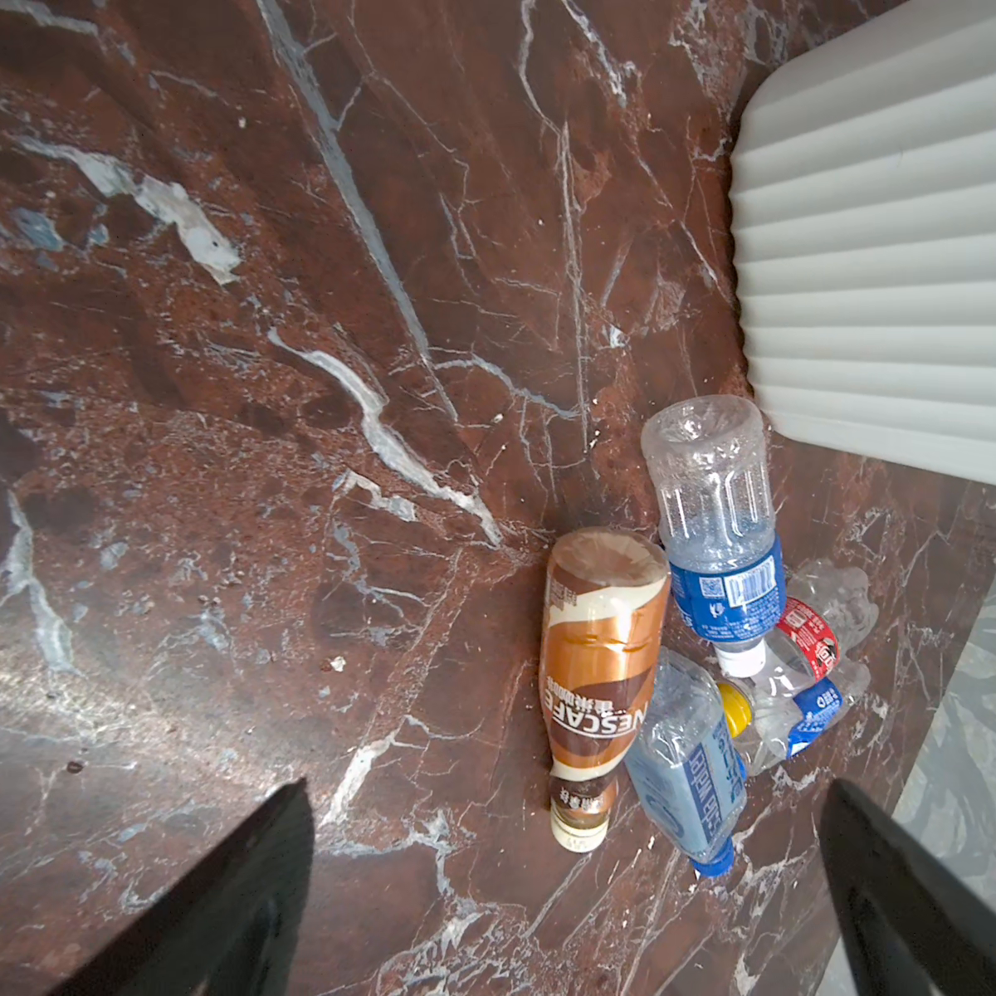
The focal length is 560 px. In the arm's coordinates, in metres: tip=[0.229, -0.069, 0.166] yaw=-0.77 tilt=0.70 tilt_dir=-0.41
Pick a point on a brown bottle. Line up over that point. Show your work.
Brown bottle: at (608, 575)
Going straight down, the gripper lands at: (301, 557)
Error right in the image ~ 0.111 m
Error up in the image ~ -0.017 m
Image right, in the arm's axes = (cos(yaw), sin(yaw)) = (cos(-0.77), sin(-0.77)) = (0.718, -0.696)
Image up, in the arm's axes = (-sin(yaw), cos(yaw)) = (0.696, 0.718)
Move = error right * image right + error up * image up = 0.111 * (0.718, -0.696) + (-0.017) * (0.696, 0.718) = (0.068, -0.089) m
Goal = tip + move = (0.229, -0.069) + (0.068, -0.089) = (0.297, -0.158) m
Distance to move = sqrt(0.068**2 + (-0.089)**2) = 0.112 m
Lined up before the move (within 0.02 m)? 0.112 >= 0.02, so no
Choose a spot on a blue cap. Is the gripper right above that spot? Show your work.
Blue cap: at (720, 866)
Going straight down, the gripper lands at: (301, 557)
Error right in the image ~ 0.225 m
Error up in the image ~ -0.240 m
Image right, in the arm's axes = (cos(yaw), sin(yaw)) = (cos(-0.77), sin(-0.77)) = (0.718, -0.696)
Image up, in the arm's axes = (-sin(yaw), cos(yaw)) = (0.696, 0.718)
Move = error right * image right + error up * image up = 0.225 * (0.718, -0.696) + (-0.240) * (0.696, 0.718) = (-0.005, -0.329) m
Goal = tip + move = (0.229, -0.069) + (-0.005, -0.329) = (0.224, -0.398) m
Distance to move = sqrt((-0.005)**2 + (-0.329)**2) = 0.329 m
Lined up (within 0.02 m)? 0.329 >= 0.02, so no
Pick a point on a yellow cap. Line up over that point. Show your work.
Yellow cap: at (736, 707)
Going straight down, the gripper lands at: (301, 557)
Error right in the image ~ 0.231 m
Error up in the image ~ -0.131 m
Image right, in the arm's axes = (cos(yaw), sin(yaw)) = (cos(-0.77), sin(-0.77)) = (0.718, -0.696)
Image up, in the arm's axes = (-sin(yaw), cos(yaw)) = (0.696, 0.718)
Move = error right * image right + error up * image up = 0.231 * (0.718, -0.696) + (-0.131) * (0.696, 0.718) = (0.075, -0.255) m
Goal = tip + move = (0.229, -0.069) + (0.075, -0.255) = (0.304, -0.324) m
Distance to move = sqrt(0.075**2 + (-0.255)**2) = 0.266 m
Lined up before the move (within 0.02 m)? 0.266 >= 0.02, so no
